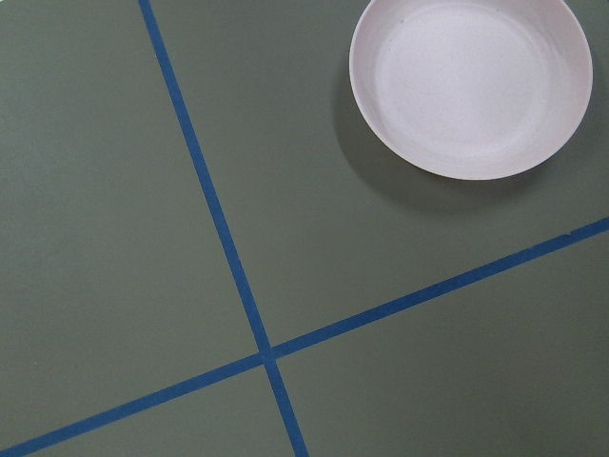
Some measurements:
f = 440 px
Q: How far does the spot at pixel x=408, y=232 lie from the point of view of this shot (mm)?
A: 374 mm.
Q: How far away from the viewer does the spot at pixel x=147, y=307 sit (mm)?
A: 372 mm.
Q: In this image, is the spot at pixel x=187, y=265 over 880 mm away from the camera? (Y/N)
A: N.
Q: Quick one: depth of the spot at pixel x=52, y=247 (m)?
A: 0.383 m.
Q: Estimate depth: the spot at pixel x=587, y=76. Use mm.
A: 363 mm.
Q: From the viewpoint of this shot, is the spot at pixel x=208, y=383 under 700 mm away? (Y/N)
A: Y.
